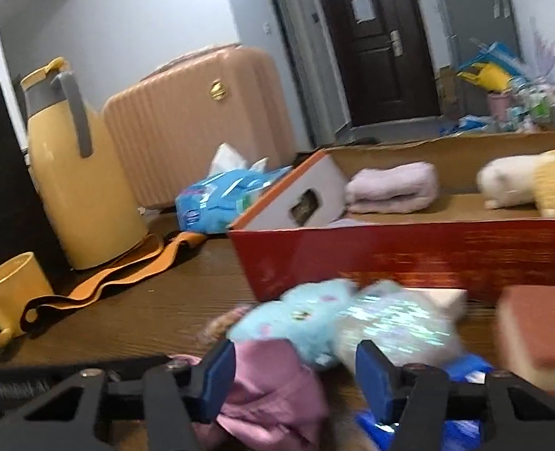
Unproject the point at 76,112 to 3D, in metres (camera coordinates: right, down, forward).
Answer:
(-0.266, -0.154, 0.454)

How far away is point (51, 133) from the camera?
478mm

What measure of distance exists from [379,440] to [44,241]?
1.845ft

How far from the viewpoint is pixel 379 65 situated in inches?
172.27

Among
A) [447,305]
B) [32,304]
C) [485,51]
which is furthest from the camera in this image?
[485,51]

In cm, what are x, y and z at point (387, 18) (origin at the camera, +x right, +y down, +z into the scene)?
(126.5, -250.8, 407.8)

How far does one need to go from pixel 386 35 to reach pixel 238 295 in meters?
4.68

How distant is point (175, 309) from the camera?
0.36m

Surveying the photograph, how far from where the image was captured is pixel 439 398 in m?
0.08

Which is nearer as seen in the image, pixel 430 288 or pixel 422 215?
pixel 430 288

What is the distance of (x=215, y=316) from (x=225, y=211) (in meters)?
0.18

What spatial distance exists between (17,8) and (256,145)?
171.19 inches

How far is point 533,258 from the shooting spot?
0.682 feet

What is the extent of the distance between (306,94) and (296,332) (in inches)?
152.72

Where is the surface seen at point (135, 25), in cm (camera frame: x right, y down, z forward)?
(-121.6, -171.3, 285.8)

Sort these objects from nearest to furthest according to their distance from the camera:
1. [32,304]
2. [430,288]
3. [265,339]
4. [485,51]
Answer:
[265,339]
[430,288]
[32,304]
[485,51]

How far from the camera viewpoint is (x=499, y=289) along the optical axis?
230 millimetres

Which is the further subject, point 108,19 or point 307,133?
point 307,133

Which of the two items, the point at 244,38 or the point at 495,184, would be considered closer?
the point at 495,184

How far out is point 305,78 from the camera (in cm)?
385.5

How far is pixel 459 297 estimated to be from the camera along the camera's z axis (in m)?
0.23

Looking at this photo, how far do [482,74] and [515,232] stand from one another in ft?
8.57

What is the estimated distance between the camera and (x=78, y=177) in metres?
0.50
